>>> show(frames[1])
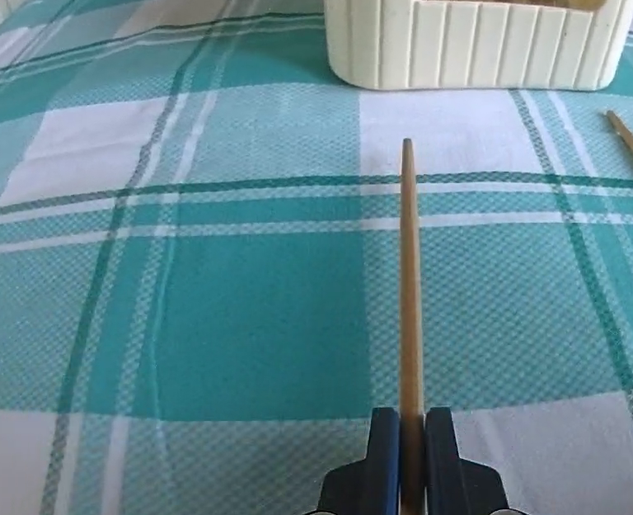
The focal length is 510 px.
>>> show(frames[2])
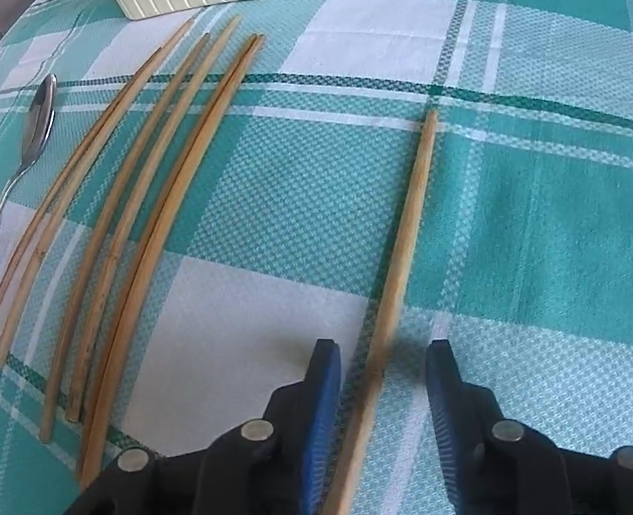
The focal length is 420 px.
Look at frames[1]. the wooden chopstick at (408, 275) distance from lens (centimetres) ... 15
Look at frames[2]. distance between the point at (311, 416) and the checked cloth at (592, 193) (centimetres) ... 13
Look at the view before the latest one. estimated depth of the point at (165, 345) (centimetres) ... 16
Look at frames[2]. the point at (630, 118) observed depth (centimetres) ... 13
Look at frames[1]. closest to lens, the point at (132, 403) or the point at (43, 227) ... point at (132, 403)
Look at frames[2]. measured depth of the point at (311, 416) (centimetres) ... 9
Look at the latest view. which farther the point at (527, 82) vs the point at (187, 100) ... point at (187, 100)
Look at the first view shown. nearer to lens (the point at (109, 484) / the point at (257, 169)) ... point at (109, 484)
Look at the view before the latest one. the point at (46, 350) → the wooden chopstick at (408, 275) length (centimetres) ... 13
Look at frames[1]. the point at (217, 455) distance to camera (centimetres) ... 13
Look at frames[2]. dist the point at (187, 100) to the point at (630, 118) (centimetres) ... 21
